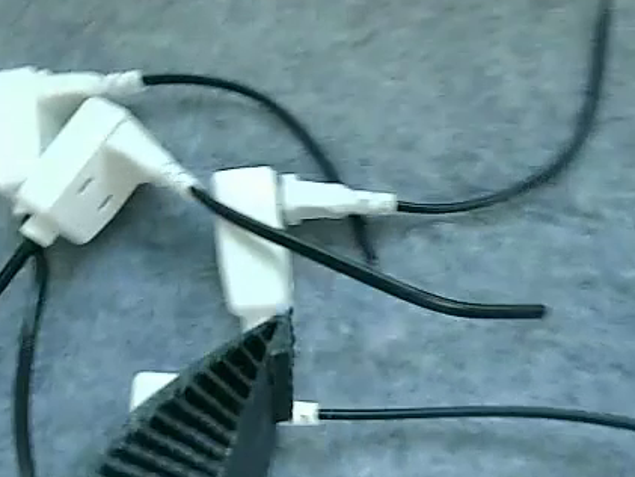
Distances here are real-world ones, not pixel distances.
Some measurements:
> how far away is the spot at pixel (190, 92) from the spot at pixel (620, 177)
16.4 centimeters
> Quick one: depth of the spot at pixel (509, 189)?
23.6 centimeters
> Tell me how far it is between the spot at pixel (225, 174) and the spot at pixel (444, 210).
7.7 centimeters
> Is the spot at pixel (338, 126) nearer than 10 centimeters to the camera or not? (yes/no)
No
